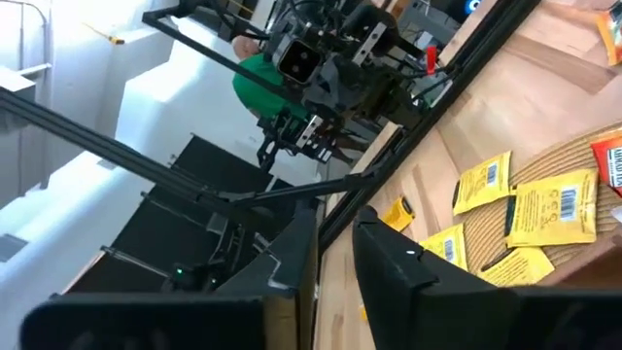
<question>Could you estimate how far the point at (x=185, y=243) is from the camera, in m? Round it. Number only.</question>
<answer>2.7</answer>
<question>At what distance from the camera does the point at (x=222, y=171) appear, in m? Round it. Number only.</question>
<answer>3.4</answer>
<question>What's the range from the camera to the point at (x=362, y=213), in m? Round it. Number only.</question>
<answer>0.1</answer>
